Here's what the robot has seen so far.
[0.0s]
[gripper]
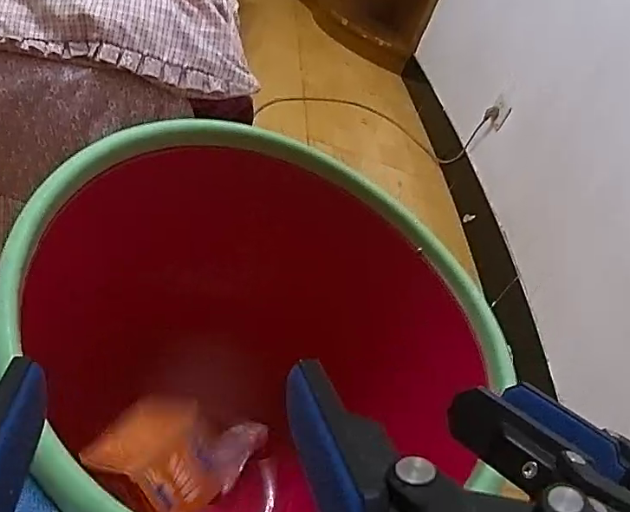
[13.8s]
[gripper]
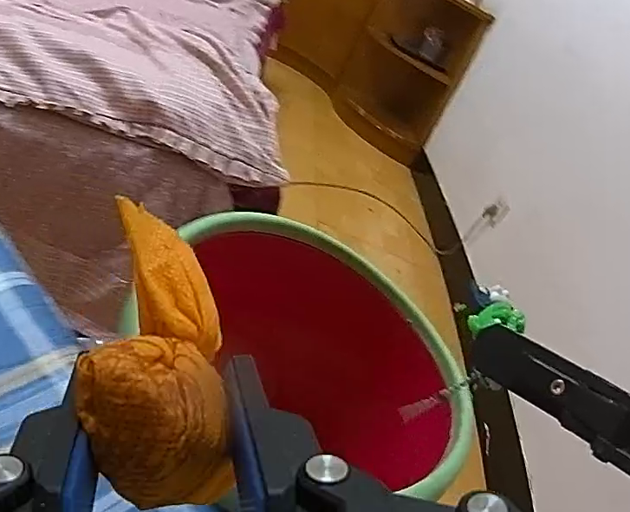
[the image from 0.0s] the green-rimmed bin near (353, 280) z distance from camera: 0.34 meters
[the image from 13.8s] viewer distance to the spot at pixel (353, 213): 1.85 meters
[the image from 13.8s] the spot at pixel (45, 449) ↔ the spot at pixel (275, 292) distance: 0.36 meters
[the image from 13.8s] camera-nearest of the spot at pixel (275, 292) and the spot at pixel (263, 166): the spot at pixel (275, 292)
